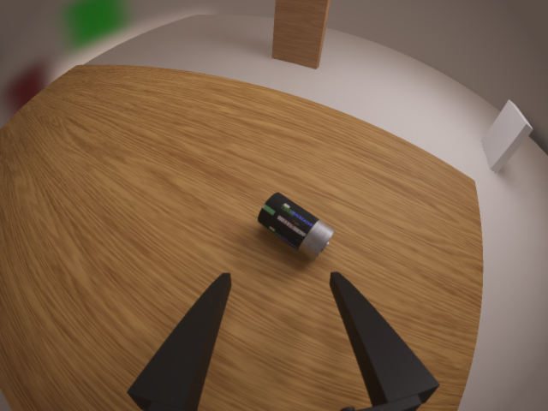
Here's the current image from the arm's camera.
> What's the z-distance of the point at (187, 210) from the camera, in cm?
21.8 cm.
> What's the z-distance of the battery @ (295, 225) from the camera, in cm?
18.1 cm.
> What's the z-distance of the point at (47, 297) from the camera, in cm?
14.4 cm.
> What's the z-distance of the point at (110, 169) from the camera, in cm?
24.3 cm.
